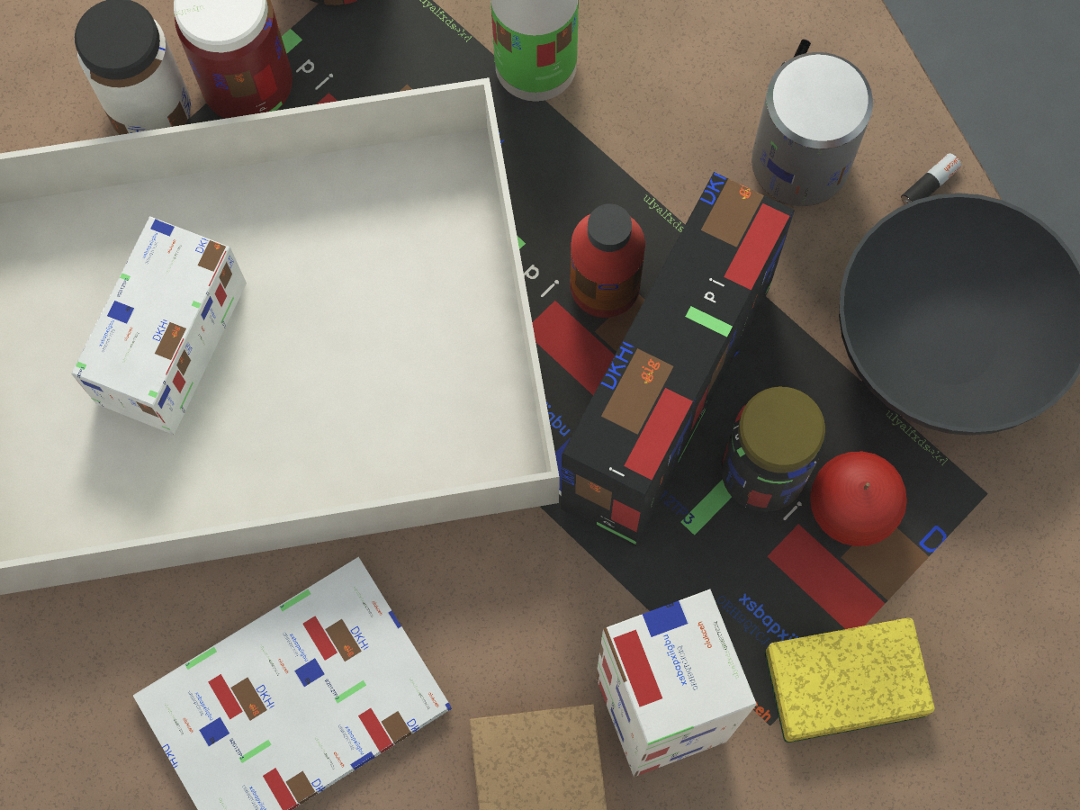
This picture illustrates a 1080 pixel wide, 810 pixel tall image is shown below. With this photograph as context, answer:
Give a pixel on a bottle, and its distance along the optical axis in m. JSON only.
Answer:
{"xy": [607, 261], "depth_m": 1.263}

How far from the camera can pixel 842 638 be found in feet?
4.116

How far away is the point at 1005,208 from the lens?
1307mm

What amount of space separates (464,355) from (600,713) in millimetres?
275

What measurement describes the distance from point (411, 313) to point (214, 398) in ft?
0.509

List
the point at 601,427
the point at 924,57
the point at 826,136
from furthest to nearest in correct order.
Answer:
1. the point at 924,57
2. the point at 826,136
3. the point at 601,427

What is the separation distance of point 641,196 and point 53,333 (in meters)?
0.445

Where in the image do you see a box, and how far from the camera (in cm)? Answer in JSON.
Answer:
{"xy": [672, 359], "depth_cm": 118.3}

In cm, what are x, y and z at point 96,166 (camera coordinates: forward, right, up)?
(134.5, -32.3, 17.4)

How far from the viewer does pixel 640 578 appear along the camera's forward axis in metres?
1.296

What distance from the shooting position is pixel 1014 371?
1328 mm

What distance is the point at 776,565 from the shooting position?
51.08 inches

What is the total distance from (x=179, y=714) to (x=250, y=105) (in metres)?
0.447

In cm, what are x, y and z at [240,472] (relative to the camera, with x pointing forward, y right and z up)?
(131.7, -21.4, -4.9)

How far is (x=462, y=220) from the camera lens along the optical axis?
1371mm

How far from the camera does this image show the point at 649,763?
1.195 metres

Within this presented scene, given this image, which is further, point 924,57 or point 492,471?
point 924,57

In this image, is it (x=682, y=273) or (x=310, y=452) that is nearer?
(x=682, y=273)

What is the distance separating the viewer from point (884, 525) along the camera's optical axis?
1255 mm
